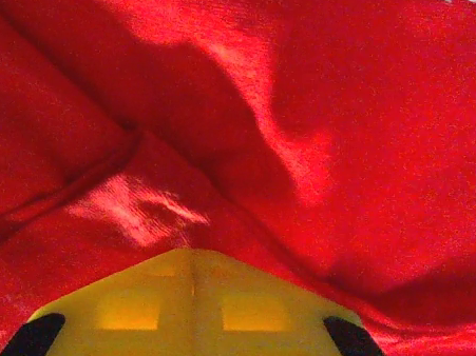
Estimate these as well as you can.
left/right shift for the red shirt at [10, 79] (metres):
0.039 to the left
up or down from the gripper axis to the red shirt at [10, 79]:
up
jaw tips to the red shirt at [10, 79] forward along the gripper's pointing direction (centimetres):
1.2
